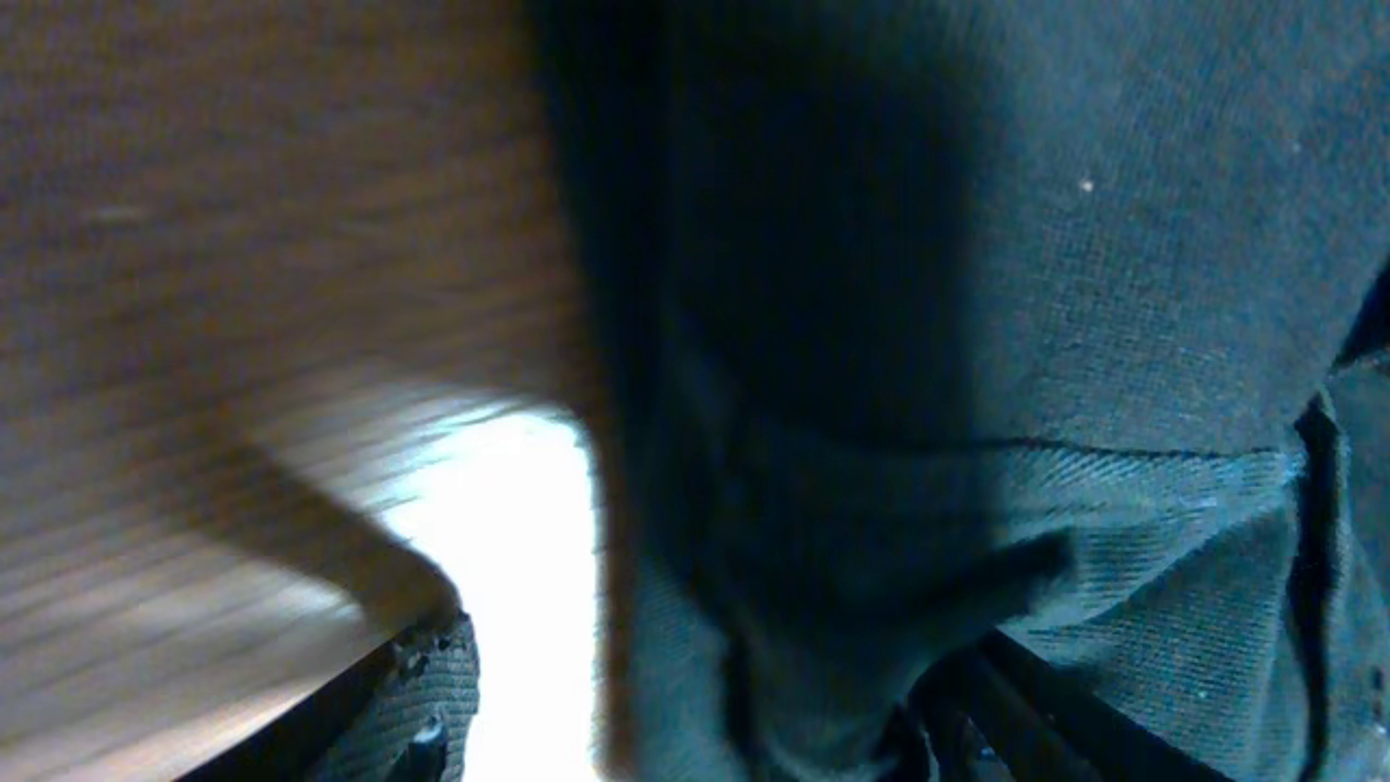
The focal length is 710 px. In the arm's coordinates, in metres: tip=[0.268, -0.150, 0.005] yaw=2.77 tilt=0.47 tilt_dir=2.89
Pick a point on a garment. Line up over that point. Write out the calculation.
Garment: pixel (1006, 218)
Going straight down, the gripper lands at: (688, 635)
Offset right in the picture ≈ 0.027 m
Offset up in the picture ≈ 0.057 m
Picture right, in the arm's axes = (cos(yaw), sin(yaw)) = (cos(2.77), sin(2.77)) = (-0.932, 0.363)
Picture up, in the arm's axes = (-sin(yaw), cos(yaw)) = (-0.363, -0.932)
Move = offset right × picture right + offset up × picture up = 0.027 × (-0.932, 0.363) + 0.057 × (-0.363, -0.932) = (-0.046, -0.043) m
Goal = tip + move = (0.268, -0.150) + (-0.046, -0.043) = (0.222, -0.193) m
Length of the move = √((-0.046)² + (-0.043)²) = 0.063 m
Lined up to begin with (within 0.02 m)? 0.063 ≥ 0.02, so no
